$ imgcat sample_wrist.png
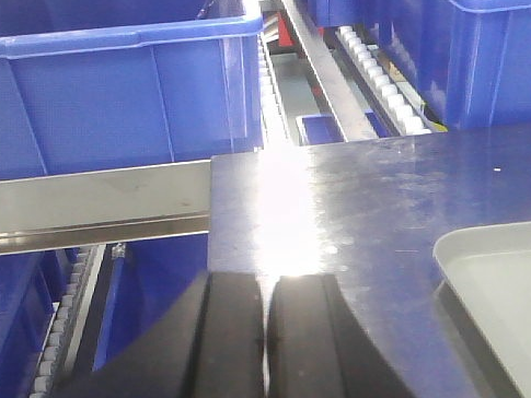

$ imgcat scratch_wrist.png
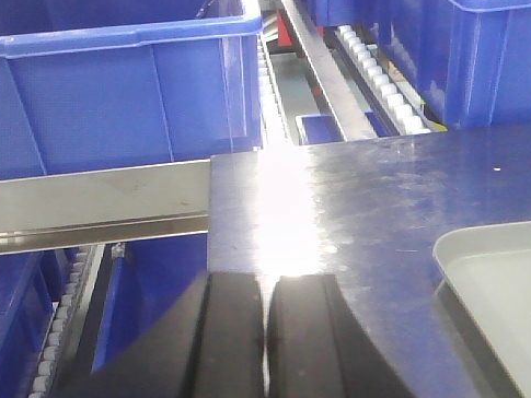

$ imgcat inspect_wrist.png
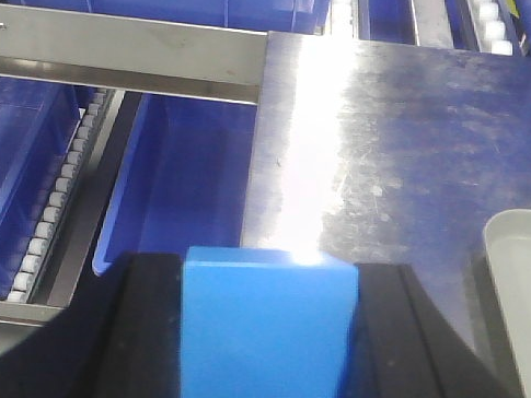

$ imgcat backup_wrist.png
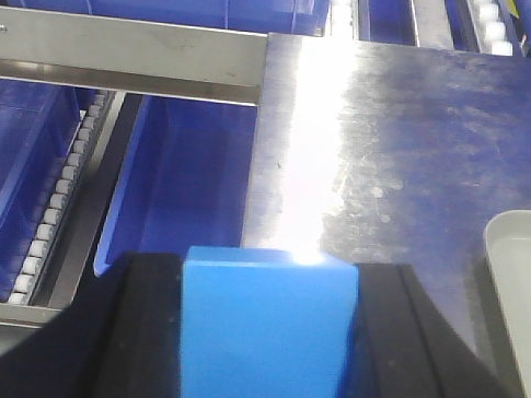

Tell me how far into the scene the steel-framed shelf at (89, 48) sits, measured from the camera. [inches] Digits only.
22.3
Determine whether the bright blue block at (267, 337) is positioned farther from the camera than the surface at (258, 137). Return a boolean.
False
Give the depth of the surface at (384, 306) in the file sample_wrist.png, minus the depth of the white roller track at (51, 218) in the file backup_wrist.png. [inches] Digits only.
-28.2
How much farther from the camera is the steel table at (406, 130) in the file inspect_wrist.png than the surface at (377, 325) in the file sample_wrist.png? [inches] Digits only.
4.1
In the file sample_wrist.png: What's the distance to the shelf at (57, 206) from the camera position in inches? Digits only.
23.8
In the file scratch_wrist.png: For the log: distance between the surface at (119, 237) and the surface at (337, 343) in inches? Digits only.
22.7
